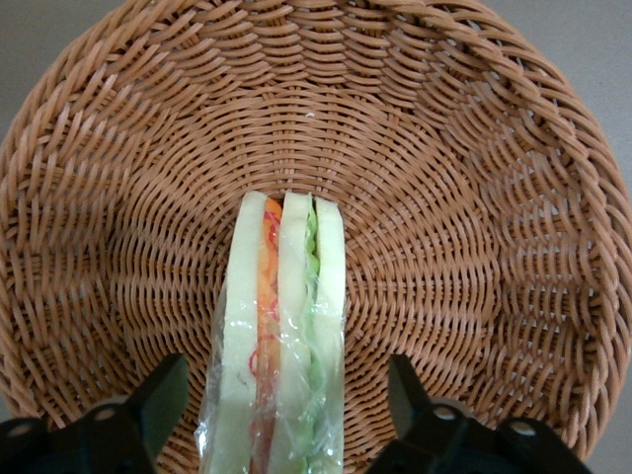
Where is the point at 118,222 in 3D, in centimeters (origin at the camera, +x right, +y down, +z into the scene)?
(-11.2, -1.1, 21.2)

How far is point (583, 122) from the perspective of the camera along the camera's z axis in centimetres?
14.9

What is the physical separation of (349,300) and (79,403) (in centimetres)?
15.3

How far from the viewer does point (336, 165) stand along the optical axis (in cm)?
19.9

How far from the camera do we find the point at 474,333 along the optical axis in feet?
0.682

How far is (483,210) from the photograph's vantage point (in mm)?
198

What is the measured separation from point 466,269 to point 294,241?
9.8 cm

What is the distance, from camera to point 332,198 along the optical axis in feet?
0.661

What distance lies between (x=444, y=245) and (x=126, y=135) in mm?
172

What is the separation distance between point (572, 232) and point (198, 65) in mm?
185

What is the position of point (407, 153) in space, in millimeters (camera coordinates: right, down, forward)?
(45, -45, 194)

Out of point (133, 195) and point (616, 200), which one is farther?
point (133, 195)

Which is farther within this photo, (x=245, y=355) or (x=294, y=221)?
(x=294, y=221)

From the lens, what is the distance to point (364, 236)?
204 mm

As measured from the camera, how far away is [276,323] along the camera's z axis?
0.481ft

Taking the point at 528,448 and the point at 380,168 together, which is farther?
the point at 380,168

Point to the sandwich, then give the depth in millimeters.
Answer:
(281,336), 145 millimeters

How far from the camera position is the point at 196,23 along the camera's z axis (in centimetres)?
16.3
